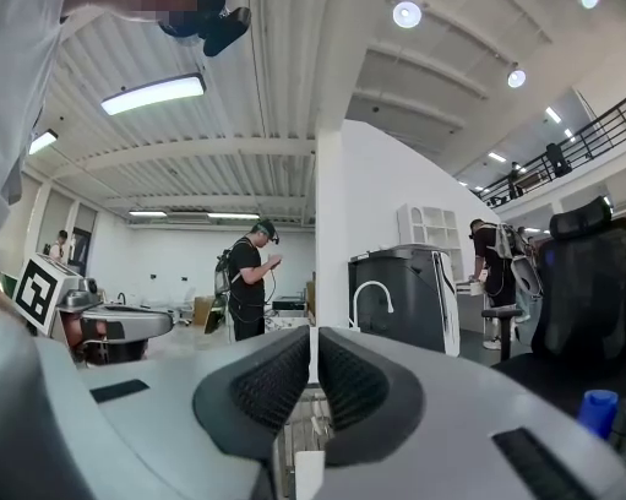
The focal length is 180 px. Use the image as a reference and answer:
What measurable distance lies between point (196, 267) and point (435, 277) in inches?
201.72

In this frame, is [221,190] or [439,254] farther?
[221,190]

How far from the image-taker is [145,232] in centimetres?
424.9

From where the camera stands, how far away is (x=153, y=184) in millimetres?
2877

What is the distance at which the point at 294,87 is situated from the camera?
1.40 meters

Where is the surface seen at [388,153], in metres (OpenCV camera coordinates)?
(1.289, -1.621, 2.746)

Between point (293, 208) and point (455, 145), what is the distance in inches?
239.08

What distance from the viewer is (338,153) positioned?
1641mm

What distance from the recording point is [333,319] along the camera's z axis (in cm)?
139.4

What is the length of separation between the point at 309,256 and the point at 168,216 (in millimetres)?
3766

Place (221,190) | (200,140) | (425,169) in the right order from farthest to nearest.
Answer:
(221,190)
(425,169)
(200,140)

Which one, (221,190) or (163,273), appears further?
(163,273)

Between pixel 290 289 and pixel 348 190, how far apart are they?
2903 mm

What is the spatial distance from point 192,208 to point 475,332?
598.0cm

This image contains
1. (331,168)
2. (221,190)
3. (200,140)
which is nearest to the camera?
(331,168)

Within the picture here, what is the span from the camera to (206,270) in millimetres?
4443

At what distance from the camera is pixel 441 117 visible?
4.21 metres

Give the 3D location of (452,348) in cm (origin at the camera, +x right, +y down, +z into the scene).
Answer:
(95.1, 69.6, 101.2)

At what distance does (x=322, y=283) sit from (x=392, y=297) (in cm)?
54.8

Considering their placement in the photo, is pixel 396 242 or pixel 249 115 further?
pixel 396 242

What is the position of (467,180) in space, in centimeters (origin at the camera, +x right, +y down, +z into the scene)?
(567.0, -246.5, 527.4)

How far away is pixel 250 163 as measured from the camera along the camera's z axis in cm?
258.7

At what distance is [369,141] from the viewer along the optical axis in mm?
2730
